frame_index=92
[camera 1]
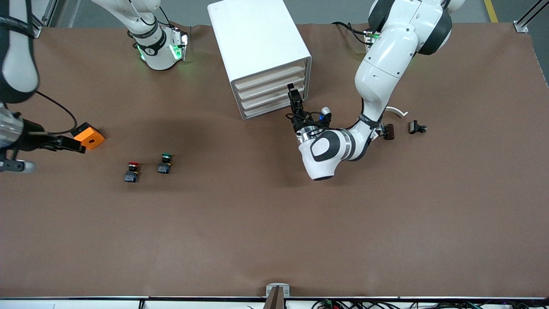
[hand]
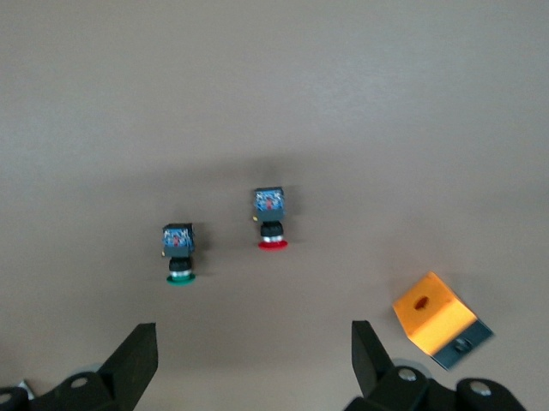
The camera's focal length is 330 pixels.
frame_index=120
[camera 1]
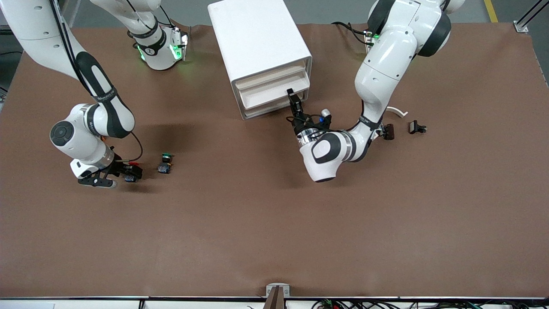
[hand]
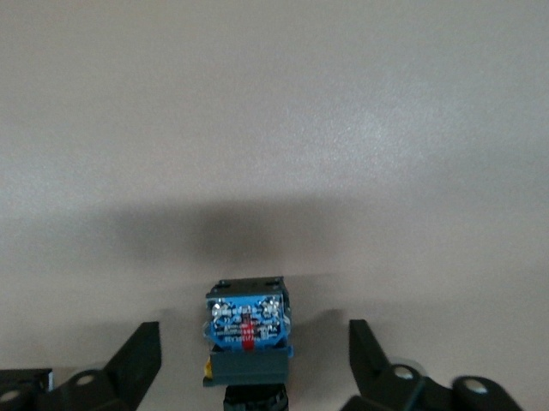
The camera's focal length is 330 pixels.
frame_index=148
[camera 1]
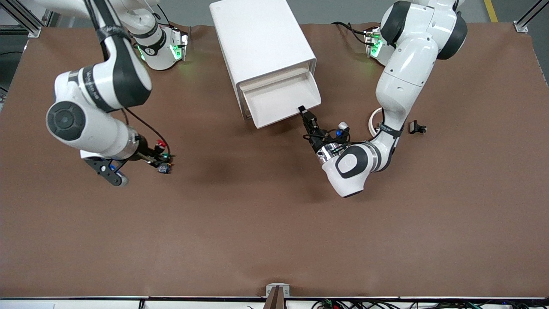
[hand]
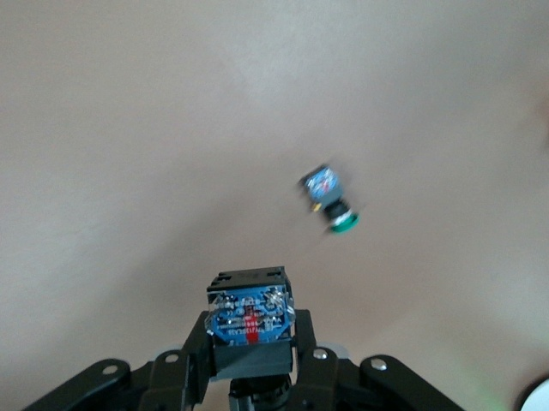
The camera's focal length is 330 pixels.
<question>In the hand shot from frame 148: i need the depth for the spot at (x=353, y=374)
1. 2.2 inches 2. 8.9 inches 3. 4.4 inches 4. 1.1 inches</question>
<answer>3</answer>
